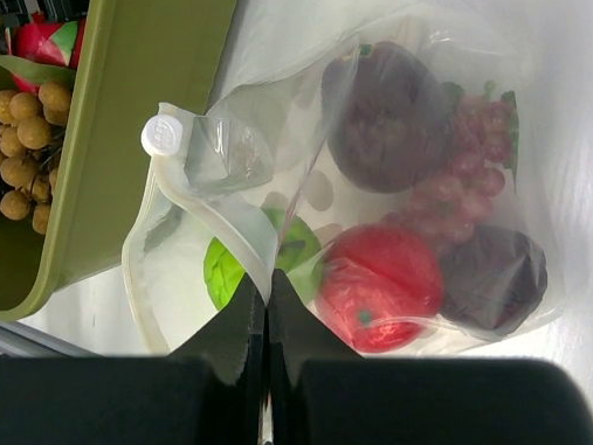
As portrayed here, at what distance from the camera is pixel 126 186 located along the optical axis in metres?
0.333

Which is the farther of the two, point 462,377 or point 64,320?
point 64,320

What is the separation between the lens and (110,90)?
273 millimetres

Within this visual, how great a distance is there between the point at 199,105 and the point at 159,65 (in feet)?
0.239

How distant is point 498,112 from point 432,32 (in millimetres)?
74

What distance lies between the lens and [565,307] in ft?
1.040

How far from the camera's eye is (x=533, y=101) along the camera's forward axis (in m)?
0.304

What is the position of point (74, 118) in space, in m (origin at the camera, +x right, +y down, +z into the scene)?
(-0.130, -0.061, 0.259)

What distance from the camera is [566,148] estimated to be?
0.301 m

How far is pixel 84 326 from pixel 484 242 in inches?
18.34

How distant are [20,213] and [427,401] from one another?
401 mm

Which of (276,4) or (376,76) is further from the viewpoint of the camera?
(276,4)

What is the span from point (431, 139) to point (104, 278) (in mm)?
391

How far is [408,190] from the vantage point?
0.958 feet

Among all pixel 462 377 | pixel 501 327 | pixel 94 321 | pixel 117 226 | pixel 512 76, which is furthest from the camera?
pixel 94 321

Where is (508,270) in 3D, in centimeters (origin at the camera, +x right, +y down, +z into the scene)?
(12.8, 2.9, 28.4)

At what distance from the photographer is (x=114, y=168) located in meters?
0.309

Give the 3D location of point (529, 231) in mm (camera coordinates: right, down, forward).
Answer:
(152, 6, 307)

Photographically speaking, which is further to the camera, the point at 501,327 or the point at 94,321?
the point at 94,321

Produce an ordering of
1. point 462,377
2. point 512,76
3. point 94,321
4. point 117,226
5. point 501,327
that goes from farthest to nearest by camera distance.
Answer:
point 94,321
point 117,226
point 512,76
point 501,327
point 462,377

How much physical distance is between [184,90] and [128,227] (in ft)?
0.383

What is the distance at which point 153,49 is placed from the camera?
0.294 m

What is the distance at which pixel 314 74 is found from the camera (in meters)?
0.353
